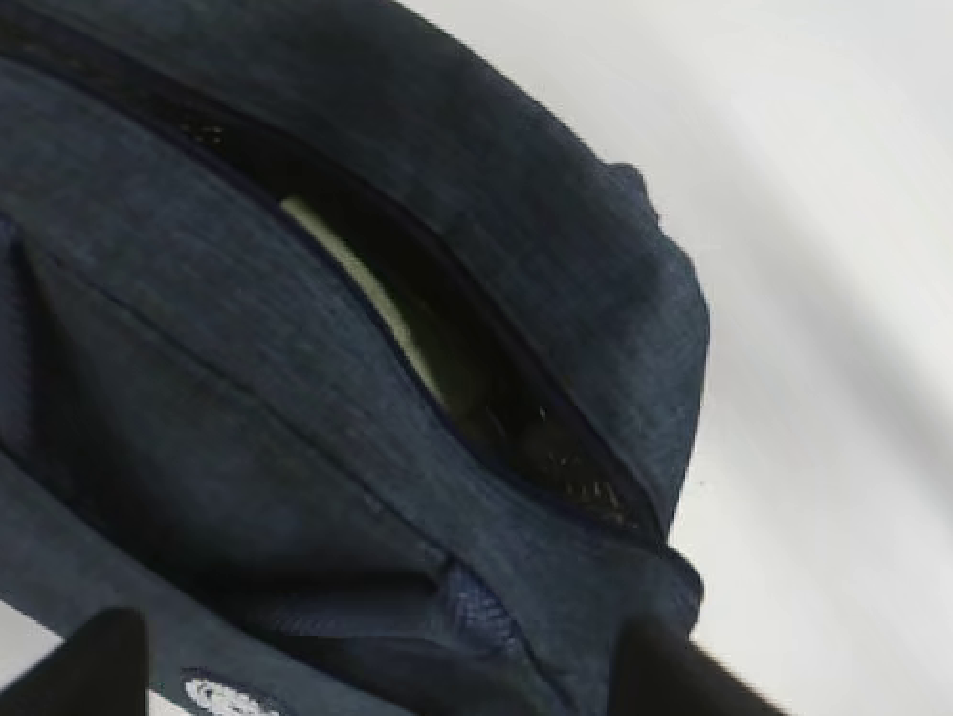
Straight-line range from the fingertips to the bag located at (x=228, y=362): seven centimetres.
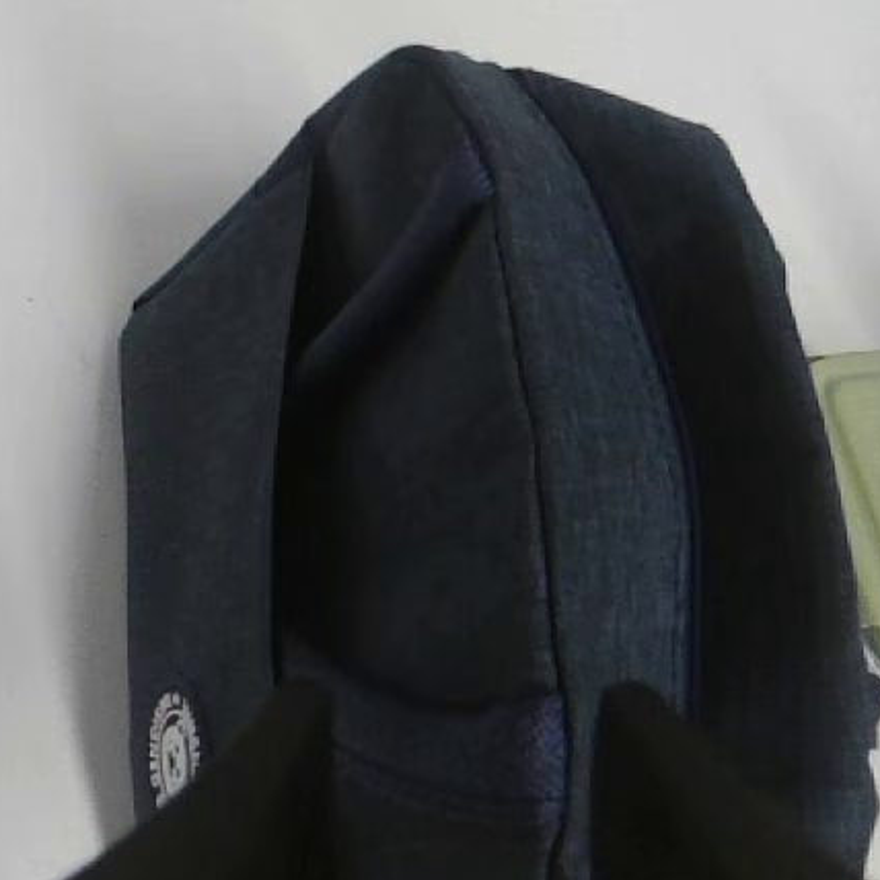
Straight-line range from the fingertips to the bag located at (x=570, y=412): seven centimetres.
